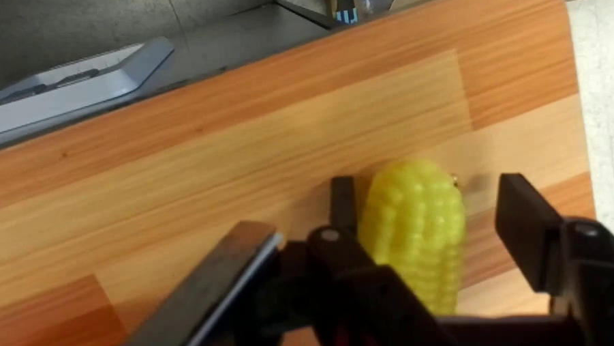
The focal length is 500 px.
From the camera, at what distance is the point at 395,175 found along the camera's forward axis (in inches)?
6.08

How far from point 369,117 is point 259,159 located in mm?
38

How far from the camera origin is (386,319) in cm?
8.8

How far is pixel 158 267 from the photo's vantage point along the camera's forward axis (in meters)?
0.17

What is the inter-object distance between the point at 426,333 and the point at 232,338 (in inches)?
1.49

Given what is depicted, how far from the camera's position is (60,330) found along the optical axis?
17.4 centimetres

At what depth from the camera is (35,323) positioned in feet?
0.57

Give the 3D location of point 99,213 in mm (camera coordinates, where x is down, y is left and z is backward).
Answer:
(13, 64, -162)

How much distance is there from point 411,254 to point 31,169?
0.12 meters

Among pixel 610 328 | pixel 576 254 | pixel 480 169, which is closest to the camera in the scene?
pixel 610 328

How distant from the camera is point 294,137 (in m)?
0.16

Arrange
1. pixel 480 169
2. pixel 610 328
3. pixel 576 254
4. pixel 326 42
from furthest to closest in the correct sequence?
pixel 480 169
pixel 326 42
pixel 576 254
pixel 610 328

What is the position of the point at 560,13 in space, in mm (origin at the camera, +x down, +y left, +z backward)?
(-52, -83, -155)

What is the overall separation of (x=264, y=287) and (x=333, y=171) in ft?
0.20

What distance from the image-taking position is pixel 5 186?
0.16 metres

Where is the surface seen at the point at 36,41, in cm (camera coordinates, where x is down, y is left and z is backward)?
(-17.4, 35.6, -68.7)

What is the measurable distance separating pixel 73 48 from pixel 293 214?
0.63m

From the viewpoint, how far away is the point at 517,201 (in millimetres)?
149

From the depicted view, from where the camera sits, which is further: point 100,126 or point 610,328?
point 100,126

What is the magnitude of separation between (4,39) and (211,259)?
2.319ft

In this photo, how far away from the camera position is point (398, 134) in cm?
16.4

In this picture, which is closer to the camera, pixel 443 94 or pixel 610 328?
pixel 610 328
